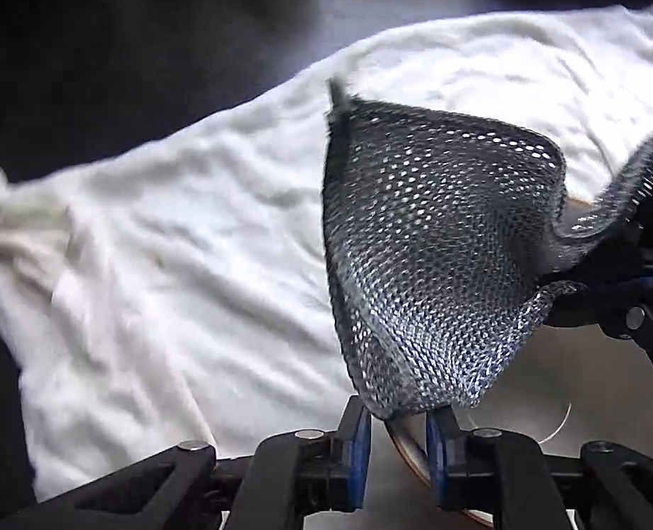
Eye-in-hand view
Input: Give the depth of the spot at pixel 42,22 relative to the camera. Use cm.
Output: The camera is separated from the spot at pixel 42,22 by 31.0 cm.
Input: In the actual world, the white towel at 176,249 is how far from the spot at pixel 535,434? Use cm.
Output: The 3D distance between the white towel at 176,249 and the spot at pixel 535,434 comes to 16.9 cm.
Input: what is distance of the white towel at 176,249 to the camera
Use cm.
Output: The white towel at 176,249 lies at roughly 22.8 cm from the camera.
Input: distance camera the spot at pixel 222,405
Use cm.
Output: In camera coordinates, the spot at pixel 222,405 has a depth of 19.8 cm.
